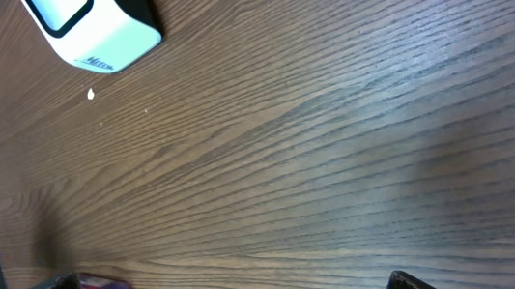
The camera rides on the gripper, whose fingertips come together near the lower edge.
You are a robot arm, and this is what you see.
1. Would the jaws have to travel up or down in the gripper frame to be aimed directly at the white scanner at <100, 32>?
Up
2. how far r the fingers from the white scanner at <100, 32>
About 9.8 in
